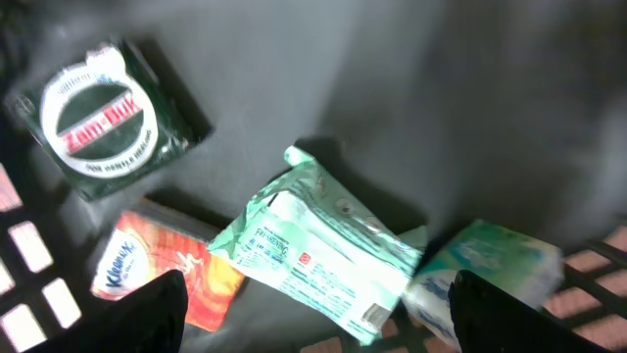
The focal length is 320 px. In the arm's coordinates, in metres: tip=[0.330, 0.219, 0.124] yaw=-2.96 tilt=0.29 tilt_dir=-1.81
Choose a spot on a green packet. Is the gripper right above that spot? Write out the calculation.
Green packet: at (306, 241)
Where the gripper would land: (297, 218)
Error right in the picture ≈ 0.004 m
Error up in the picture ≈ -0.012 m
Picture right, in the arm's axes = (cos(yaw), sin(yaw)) = (cos(-2.96), sin(-2.96)) = (-0.984, -0.181)
Picture up, in the arm's axes = (-sin(yaw), cos(yaw)) = (0.181, -0.984)
Move = error right × picture right + error up × picture up = 0.004 × (-0.984, -0.181) + (-0.012) × (0.181, -0.984) = (-0.006, 0.011) m
New position = tip + move = (0.330, 0.219) + (-0.006, 0.011) = (0.324, 0.230) m
Length of the move = √((-0.006)² + 0.011²) = 0.013 m
Lined up (within 0.02 m)? 0.013 < 0.02, so yes
